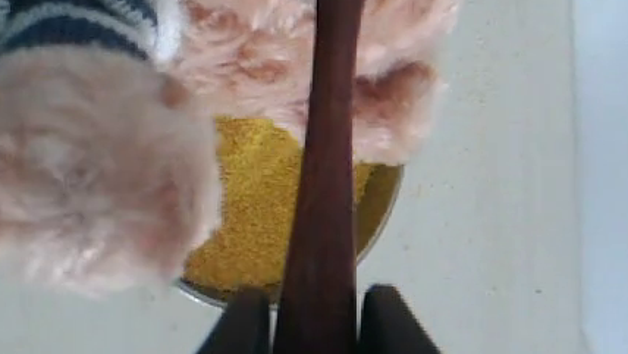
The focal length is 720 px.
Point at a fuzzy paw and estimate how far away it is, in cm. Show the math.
Position in the image: (78, 177)
Edges: (77, 47), (77, 288)
Apparent span = 288 − 47 = 241 px
Real span ≈ 4.0 cm
Distance from the camera = focal length × real span ÷ apparent span = 720 × 4.0 ÷ 241 = 12.0 cm
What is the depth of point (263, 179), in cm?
31.1
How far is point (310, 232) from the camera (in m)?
0.103
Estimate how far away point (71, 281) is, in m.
0.112
